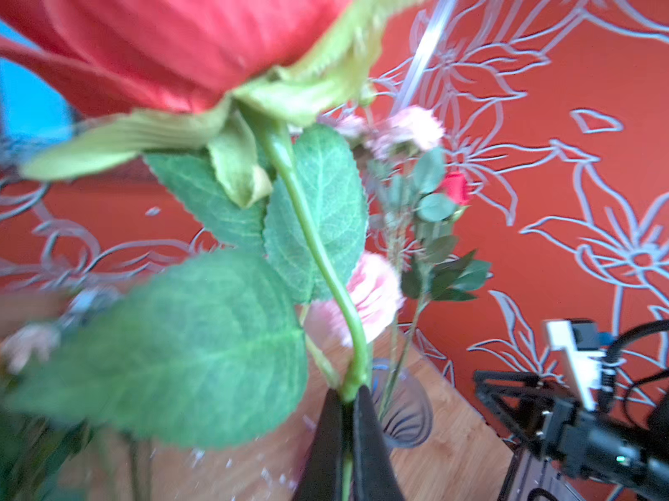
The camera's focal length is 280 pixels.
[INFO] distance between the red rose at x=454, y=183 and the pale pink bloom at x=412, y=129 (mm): 86
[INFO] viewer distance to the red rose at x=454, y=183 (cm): 35
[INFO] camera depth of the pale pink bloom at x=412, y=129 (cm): 31
